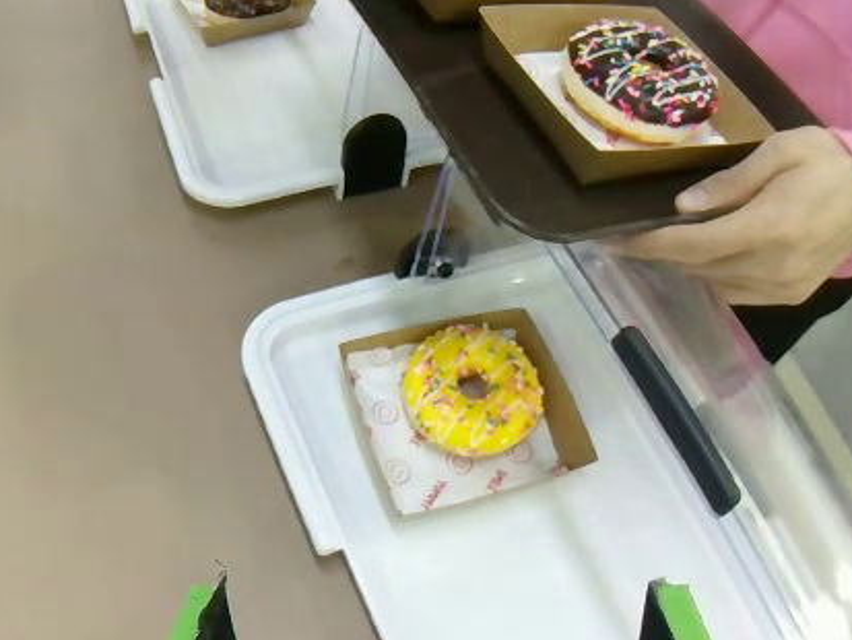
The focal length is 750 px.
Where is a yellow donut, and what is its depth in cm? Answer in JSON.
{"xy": [487, 424], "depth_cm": 48.3}
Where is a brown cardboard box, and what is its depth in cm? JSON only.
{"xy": [450, 5], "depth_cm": 40.5}
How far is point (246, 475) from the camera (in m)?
0.476
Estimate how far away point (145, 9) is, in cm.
68.0
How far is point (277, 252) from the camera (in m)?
0.570
